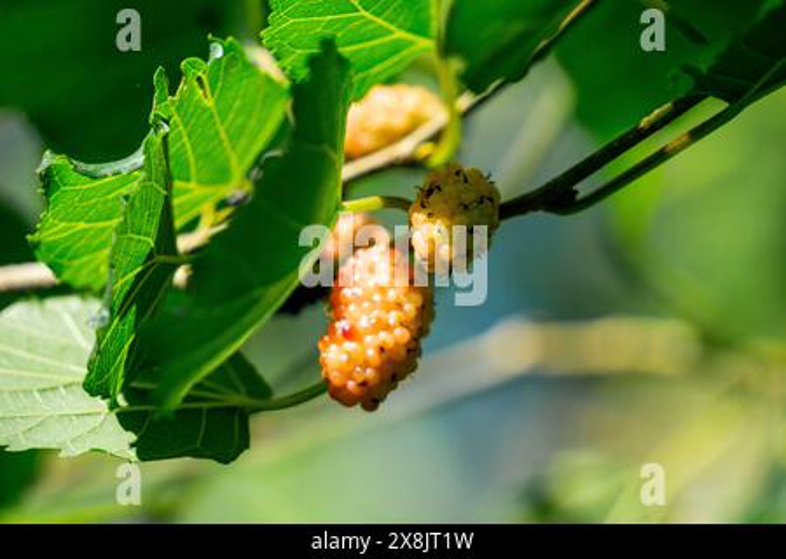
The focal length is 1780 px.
Quick one: depth of the ripening mulberry fruit @ (374, 327)? Measure in centimetres.
23.5
Tell me if the spot at (283, 213) is farther away than the spot at (372, 117).
nope
Less than 20 cm between the lens and the spot at (39, 32)?
nope
